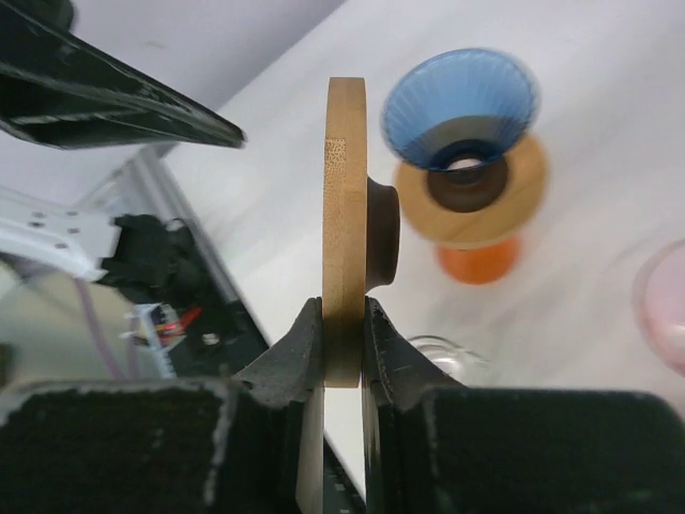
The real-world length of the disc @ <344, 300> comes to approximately 9.3 centimetres.
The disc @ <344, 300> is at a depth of 11.5 centimetres.
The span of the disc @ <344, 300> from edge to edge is 1.1 centimetres.
